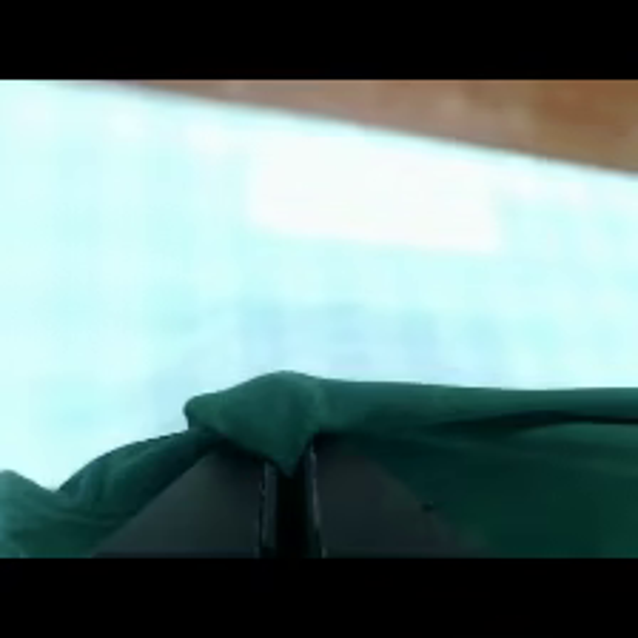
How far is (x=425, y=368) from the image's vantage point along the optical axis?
0.587m

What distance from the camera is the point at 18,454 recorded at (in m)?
0.448

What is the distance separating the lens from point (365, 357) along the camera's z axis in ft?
1.871
